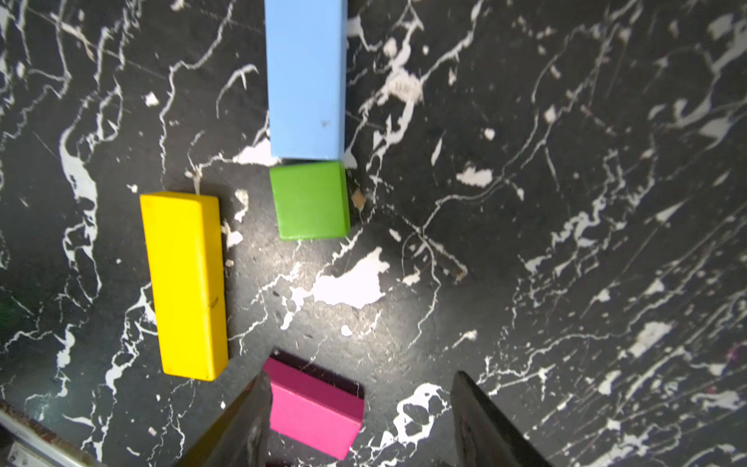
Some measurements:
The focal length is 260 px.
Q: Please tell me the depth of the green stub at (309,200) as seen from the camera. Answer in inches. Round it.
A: Estimated at 4 inches.
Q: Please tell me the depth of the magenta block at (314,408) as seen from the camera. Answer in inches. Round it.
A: Estimated at 5 inches.
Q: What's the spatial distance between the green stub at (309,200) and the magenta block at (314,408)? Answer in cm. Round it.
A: It comes to 10 centimetres.
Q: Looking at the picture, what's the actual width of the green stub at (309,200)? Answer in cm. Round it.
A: Close to 3 centimetres.
